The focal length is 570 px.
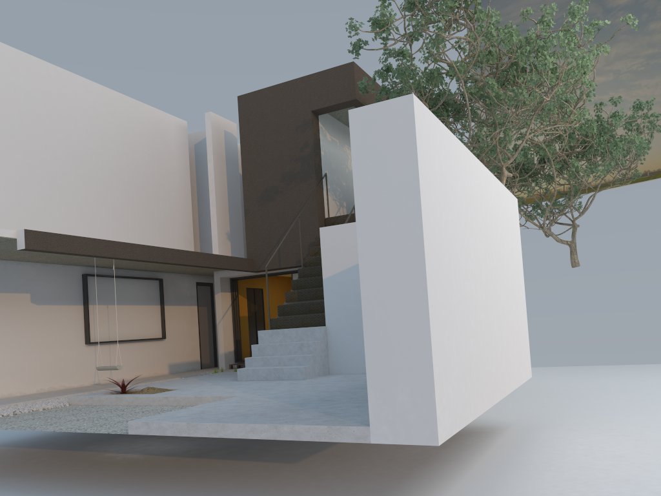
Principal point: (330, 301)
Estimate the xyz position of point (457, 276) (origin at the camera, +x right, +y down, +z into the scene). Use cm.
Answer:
(100, -20, 450)

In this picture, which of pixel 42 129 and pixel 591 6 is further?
pixel 591 6

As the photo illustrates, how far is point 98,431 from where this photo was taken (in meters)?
5.27

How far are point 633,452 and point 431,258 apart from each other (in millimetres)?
3517

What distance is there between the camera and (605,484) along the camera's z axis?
188 inches

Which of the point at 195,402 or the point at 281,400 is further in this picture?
the point at 195,402

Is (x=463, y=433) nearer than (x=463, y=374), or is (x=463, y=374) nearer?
(x=463, y=374)

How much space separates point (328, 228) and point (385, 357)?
16.4ft

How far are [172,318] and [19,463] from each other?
5.47 metres

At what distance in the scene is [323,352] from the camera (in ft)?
27.9

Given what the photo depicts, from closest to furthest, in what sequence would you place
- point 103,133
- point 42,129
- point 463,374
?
1. point 463,374
2. point 42,129
3. point 103,133

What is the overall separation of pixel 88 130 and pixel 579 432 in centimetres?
983

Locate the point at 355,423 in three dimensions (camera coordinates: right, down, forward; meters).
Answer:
(0.18, 0.88, 4.12)

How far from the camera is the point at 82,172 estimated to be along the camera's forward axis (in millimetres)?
10627

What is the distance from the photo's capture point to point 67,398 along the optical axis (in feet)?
28.1

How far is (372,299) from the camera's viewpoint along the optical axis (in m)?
3.97

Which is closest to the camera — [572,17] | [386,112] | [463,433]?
[386,112]

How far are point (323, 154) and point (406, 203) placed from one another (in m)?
8.12

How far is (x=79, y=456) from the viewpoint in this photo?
7.45 m

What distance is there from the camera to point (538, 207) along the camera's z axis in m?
16.8

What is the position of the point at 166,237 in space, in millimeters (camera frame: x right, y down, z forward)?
(-3578, -1397, 12461)

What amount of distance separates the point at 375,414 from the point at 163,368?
9.00 meters

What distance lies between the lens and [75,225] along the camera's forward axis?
10393mm
